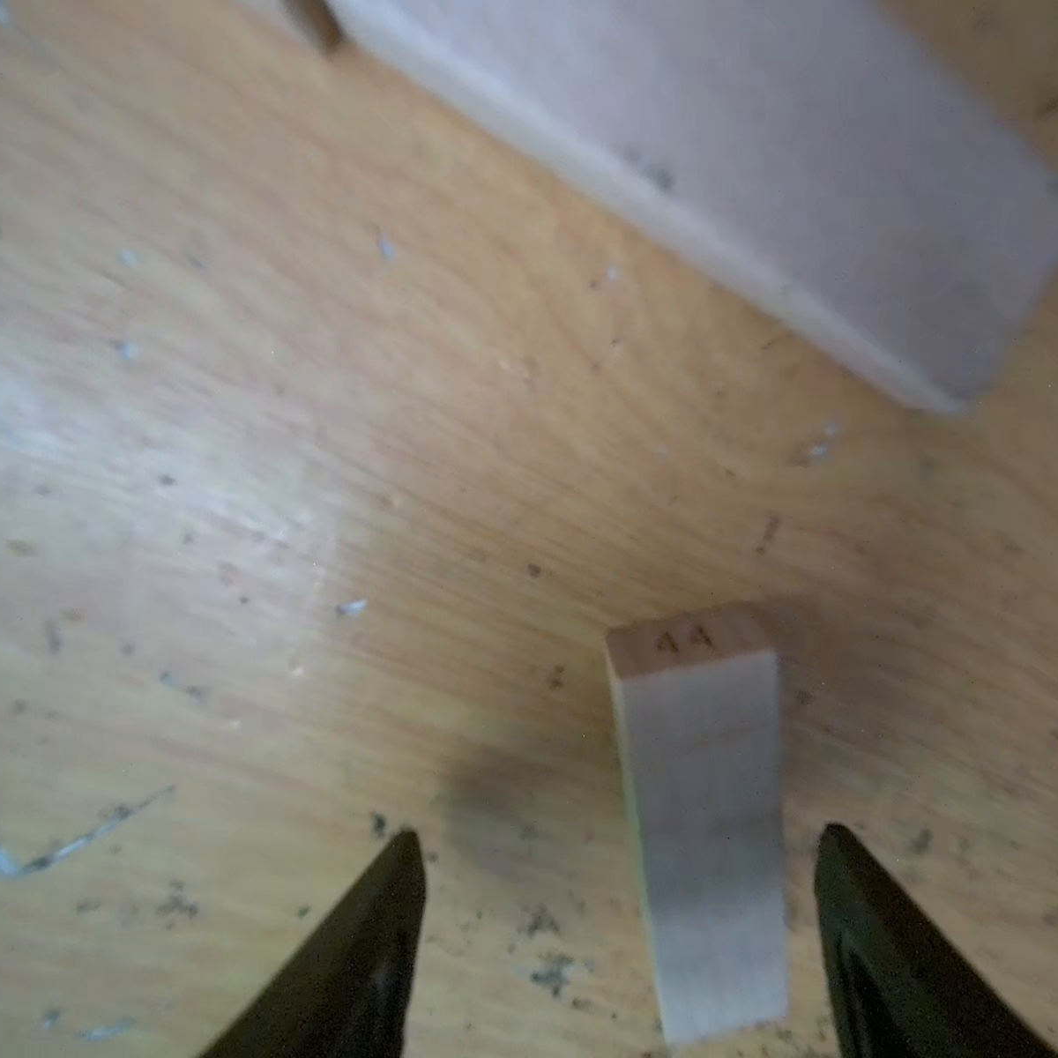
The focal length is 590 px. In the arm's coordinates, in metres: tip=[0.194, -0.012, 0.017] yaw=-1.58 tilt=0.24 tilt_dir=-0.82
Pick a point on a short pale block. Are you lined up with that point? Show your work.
Short pale block: pixel (702, 824)
Going straight down, the gripper lands at: (597, 812)
Offset right in the picture ~ 0.014 m
Offset up in the picture ~ 0.007 m, ignoring height (the point only appears below the landing spot because of the viewpoint)
Picture right, in the arm's axes = (cos(yaw), sin(yaw)) = (cos(-1.58), sin(-1.58)) = (-0.009, -1.000)
Picture up, in the arm's axes = (-sin(yaw), cos(yaw)) = (1.000, -0.009)
Move = offset right * picture right + offset up * picture up = 0.014 * (-0.009, -1.000) + 0.007 * (1.000, -0.009) = (0.007, -0.014) m
New position = tip + move = (0.194, -0.012) + (0.007, -0.014) = (0.201, -0.026) m
Distance to move = sqrt(0.007**2 + (-0.014)**2) = 0.016 m
Lined up (within 0.02 m)? 0.016 < 0.02, so yes
